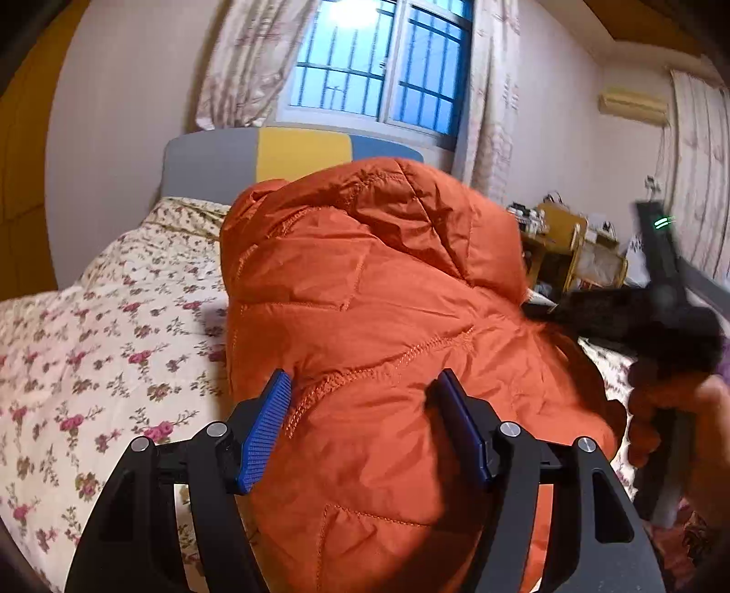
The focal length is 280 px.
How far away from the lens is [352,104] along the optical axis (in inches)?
53.10

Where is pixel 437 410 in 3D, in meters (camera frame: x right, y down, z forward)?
(0.027, 0.040, 0.098)

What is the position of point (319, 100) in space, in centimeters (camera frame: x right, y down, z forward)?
(-25.9, -117.4, 128.1)

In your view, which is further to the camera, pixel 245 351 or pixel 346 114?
pixel 346 114

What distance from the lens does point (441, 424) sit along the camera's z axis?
92 mm

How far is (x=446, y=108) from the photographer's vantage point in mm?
1536

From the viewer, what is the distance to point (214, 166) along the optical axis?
2.748ft

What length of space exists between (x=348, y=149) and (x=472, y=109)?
0.801 meters

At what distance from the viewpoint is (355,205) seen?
16.0cm

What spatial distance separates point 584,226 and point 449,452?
7.071ft

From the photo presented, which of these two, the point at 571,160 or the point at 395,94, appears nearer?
the point at 395,94

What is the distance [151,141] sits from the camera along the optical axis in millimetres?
864

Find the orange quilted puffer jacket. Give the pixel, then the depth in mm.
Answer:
(379,319), 122 mm

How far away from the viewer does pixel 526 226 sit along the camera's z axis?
1.564 meters

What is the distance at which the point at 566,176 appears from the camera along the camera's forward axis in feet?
5.926

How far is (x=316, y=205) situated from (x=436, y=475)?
154 millimetres

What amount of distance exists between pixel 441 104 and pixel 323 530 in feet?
6.912

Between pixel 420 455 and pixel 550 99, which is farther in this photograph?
pixel 550 99
